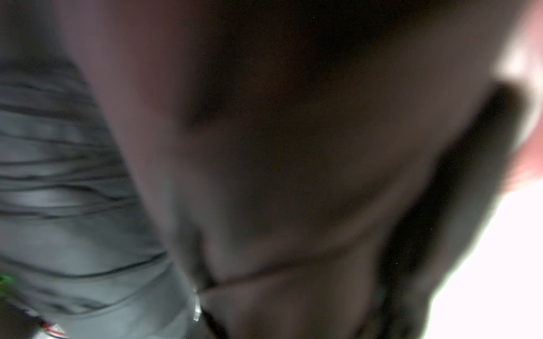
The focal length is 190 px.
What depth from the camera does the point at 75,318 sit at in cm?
8.7

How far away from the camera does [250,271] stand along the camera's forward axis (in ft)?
0.16

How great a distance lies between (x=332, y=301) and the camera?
5.1 cm

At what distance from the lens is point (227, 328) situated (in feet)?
0.19

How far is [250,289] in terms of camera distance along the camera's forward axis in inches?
1.97

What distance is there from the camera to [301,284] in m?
0.05

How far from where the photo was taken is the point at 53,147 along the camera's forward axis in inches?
2.09

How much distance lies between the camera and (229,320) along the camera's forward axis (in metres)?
0.06

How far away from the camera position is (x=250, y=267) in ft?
0.16
